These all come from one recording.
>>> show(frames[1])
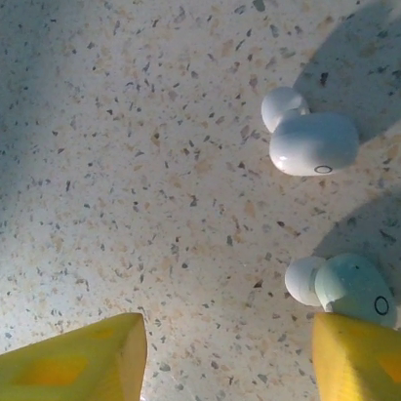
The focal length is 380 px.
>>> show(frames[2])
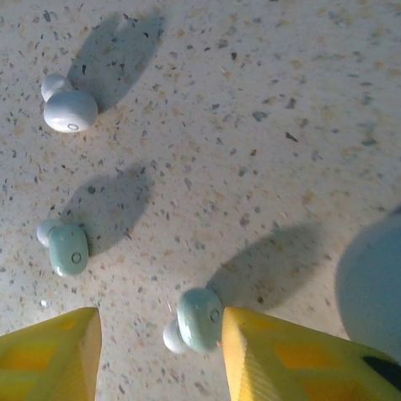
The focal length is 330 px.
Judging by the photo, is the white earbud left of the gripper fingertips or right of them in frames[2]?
Left
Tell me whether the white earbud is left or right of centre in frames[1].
Right
